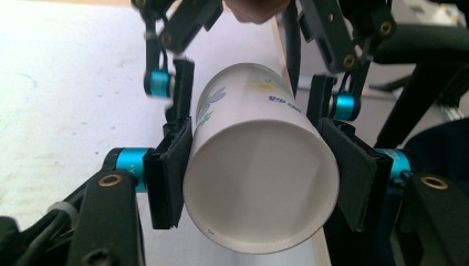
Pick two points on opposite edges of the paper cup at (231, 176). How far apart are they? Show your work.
Physical span ~ 5.0 cm
Opposite edges: (187, 208), (310, 123)
Apparent span = sqrt((310 - 187)**2 + (208 - 123)**2) = 150 px
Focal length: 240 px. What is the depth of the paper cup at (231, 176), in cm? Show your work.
Distance = focal length * physical span / apparent span = 240 * 5.0 / 150 = 8.0 cm
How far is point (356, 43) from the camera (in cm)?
12.5
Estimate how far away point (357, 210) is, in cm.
7.7
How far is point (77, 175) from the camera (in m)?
0.218
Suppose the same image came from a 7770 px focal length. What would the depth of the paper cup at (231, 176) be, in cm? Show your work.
Distance = focal length * physical span / apparent span = 7770 * 5.0 / 150 = 259.0 cm
